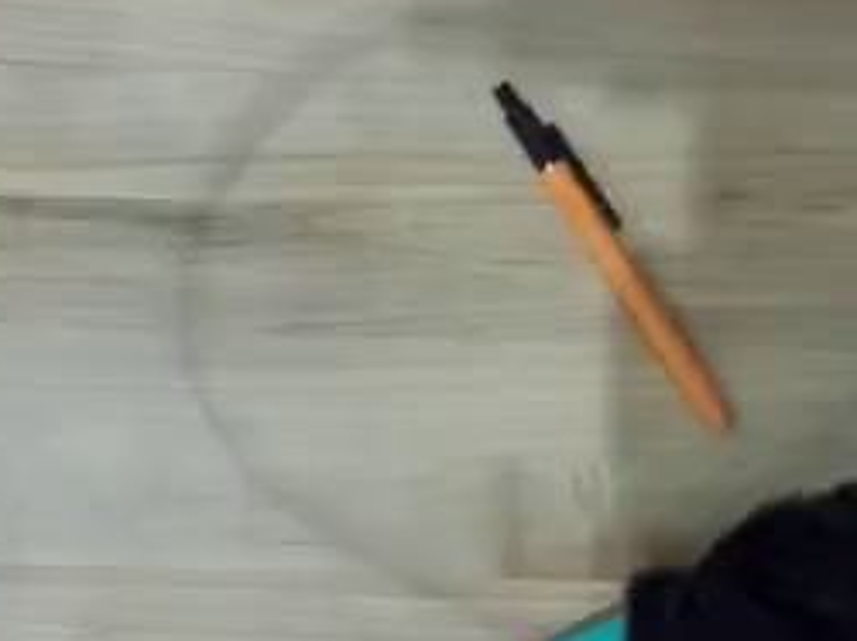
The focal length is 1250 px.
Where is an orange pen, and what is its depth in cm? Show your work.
Pixel: (577, 197)
Opposite edges: (501, 84), (729, 426)
Span in the image = √((729 - 501)² + (426 - 84)²) = 411 px
Actual span ≈ 14.8 cm
Depth = focal length × actual span / span in the image = 1250 × 14.8 / 411 = 45.0 cm
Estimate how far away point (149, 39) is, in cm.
43.8
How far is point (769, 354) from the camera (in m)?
0.461
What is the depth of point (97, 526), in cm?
46.7
